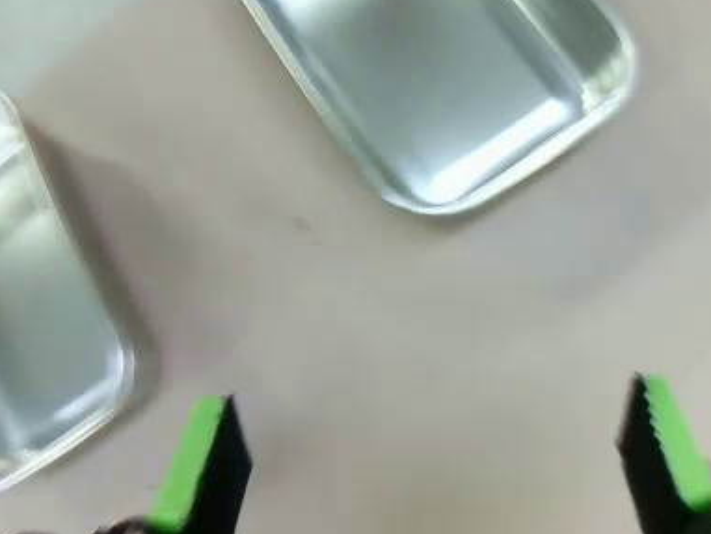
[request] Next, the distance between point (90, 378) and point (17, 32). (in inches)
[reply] approximately 58.4 in
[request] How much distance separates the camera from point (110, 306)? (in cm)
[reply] approximately 29.5 cm
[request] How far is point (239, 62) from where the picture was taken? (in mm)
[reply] approximately 345 mm
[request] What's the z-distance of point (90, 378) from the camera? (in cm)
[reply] approximately 33.6 cm
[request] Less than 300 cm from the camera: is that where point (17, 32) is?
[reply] yes
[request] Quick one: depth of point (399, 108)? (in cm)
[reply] approximately 32.5 cm
